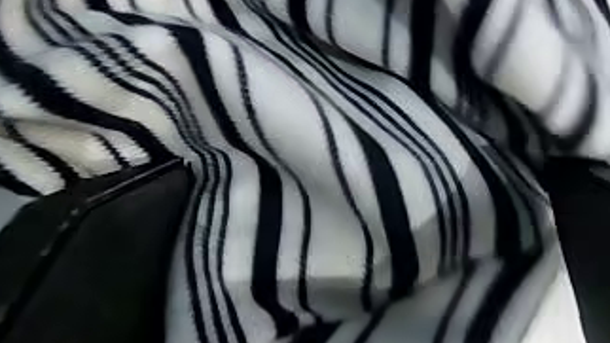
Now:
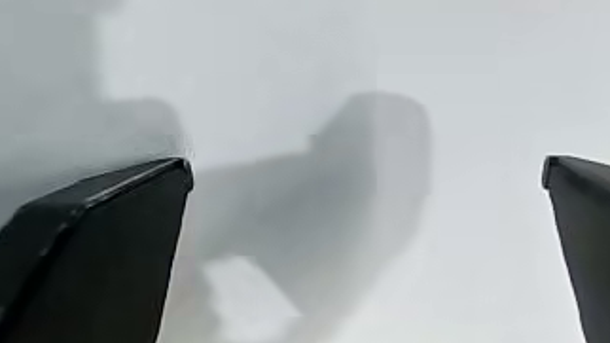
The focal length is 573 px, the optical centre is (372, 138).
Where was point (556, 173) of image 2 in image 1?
on the gripper
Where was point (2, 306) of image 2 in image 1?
on the gripper
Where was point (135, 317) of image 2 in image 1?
on the gripper
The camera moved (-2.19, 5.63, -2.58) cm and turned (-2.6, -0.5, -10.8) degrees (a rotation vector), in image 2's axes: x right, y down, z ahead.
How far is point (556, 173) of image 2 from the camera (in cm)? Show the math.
In image 1: it moves with the camera, so can't triangulate
Estimated depth ≈ 9.8 cm
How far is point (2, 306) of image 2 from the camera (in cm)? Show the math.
In image 1: it moves with the camera, so can't triangulate
Estimated depth ≈ 5.8 cm
